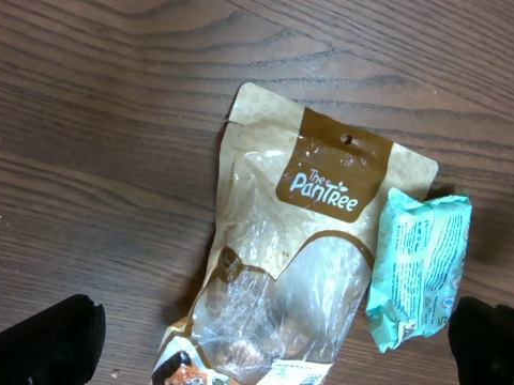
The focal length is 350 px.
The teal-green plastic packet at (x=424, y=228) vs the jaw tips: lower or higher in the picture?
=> Higher
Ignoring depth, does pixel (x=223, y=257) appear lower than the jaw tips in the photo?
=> No
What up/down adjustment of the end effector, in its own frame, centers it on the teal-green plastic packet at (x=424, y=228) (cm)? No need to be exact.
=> Down 4 cm
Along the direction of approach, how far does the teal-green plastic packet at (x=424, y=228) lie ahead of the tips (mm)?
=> 117 mm
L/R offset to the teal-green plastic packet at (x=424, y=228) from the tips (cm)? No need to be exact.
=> Right 10 cm
